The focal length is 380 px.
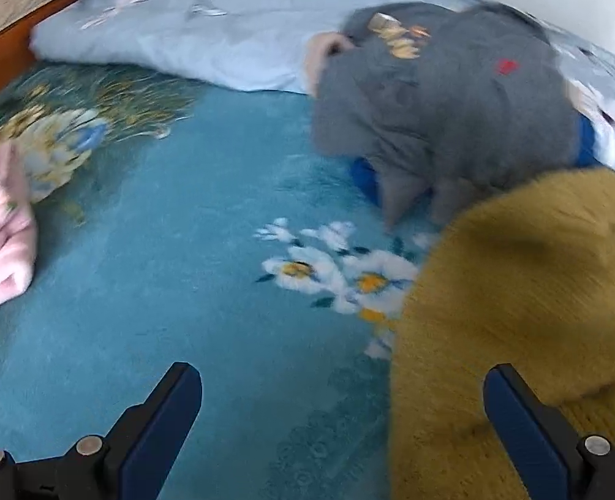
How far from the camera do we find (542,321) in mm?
199

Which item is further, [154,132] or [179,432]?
[154,132]

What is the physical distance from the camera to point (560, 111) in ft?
0.798

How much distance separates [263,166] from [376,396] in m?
0.265

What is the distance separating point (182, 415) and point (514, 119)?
30.4 cm

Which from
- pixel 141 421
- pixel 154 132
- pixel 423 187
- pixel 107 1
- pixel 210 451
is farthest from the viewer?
pixel 107 1

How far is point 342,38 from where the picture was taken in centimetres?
41.9

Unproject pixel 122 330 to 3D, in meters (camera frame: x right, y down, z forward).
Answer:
(-0.152, 0.064, 0.275)

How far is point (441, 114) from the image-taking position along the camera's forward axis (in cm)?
29.9

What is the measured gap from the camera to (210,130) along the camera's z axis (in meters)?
0.444

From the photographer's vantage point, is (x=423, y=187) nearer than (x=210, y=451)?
No

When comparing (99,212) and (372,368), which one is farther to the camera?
(99,212)

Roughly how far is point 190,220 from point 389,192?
19.2cm

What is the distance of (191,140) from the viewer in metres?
0.432

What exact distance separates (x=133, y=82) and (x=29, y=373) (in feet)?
1.553

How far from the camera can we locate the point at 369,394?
0.256 metres

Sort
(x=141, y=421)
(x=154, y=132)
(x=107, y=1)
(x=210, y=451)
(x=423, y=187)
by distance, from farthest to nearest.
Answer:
(x=107, y=1) > (x=154, y=132) > (x=423, y=187) > (x=210, y=451) > (x=141, y=421)

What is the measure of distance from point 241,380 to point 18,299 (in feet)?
0.782

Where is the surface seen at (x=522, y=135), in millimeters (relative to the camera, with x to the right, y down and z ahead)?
(169, -93, 254)

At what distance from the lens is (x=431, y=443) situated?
203 millimetres

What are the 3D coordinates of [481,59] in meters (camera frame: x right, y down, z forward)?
(0.159, -0.182, 0.293)

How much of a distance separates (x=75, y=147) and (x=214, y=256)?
0.286 meters

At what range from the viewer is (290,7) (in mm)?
553
